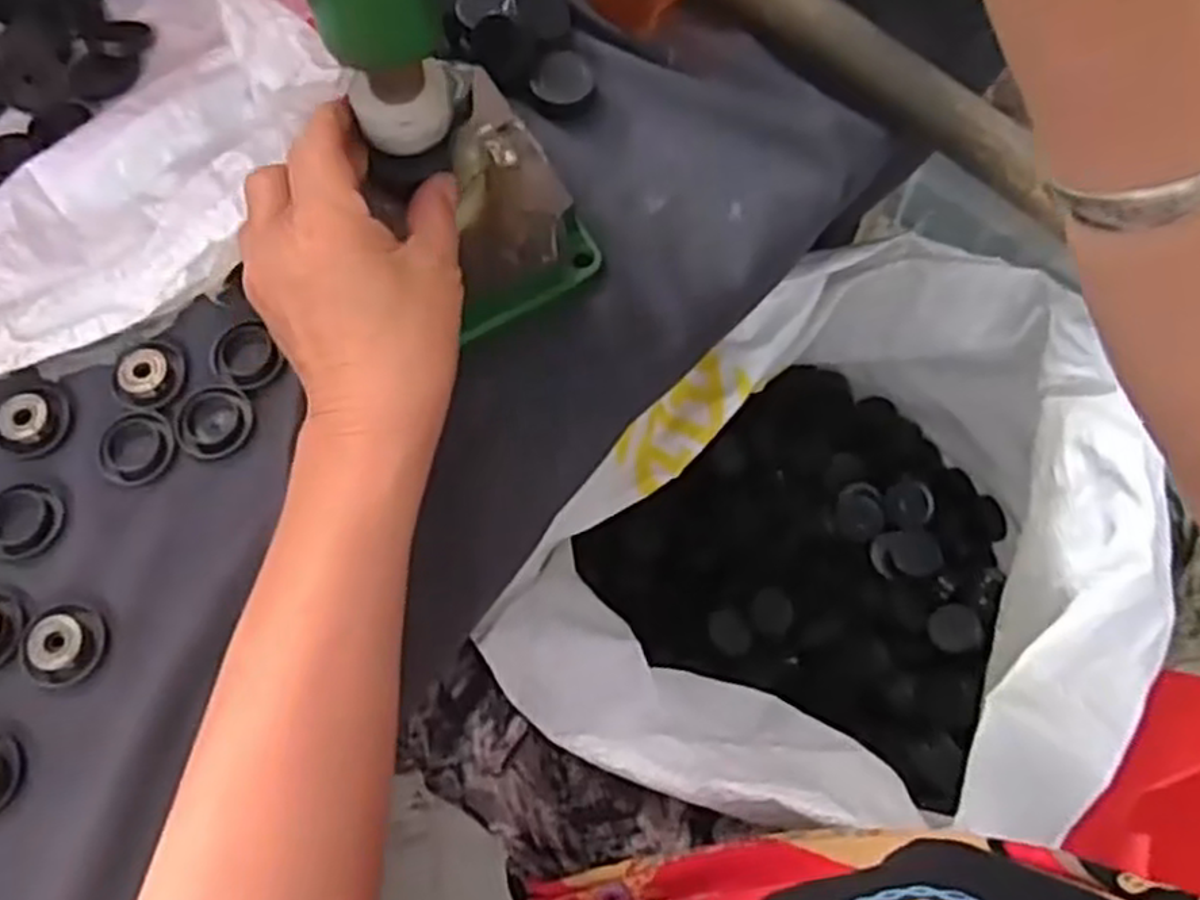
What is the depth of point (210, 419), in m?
0.406
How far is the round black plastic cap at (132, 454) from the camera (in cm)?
41.2
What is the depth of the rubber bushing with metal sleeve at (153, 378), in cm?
41.8
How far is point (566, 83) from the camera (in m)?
0.469
